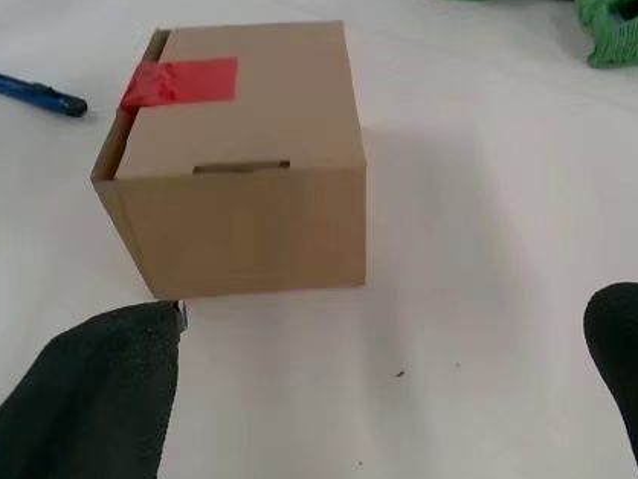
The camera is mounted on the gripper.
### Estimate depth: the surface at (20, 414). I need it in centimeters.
Looks like 6.4 centimeters.

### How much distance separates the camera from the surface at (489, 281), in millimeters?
It's roughly 263 millimeters from the lens.

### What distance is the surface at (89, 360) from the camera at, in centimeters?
Somewhere near 7.4 centimeters.

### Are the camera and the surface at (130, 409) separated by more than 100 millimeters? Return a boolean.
False

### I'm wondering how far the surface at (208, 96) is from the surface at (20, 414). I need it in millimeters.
Roughly 210 millimeters.

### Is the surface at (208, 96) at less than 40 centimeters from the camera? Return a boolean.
True

